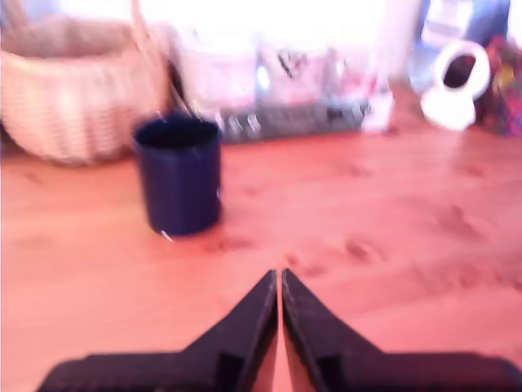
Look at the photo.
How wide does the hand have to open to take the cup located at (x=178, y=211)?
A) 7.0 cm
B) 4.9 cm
A)
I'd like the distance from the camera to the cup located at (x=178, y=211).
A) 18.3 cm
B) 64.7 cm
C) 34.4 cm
C)
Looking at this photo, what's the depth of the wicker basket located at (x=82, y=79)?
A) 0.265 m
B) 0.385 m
B)
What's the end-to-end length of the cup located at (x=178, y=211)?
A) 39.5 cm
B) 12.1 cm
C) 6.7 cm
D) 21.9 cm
B)
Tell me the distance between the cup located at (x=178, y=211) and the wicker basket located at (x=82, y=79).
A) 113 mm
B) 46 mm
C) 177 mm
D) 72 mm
C)
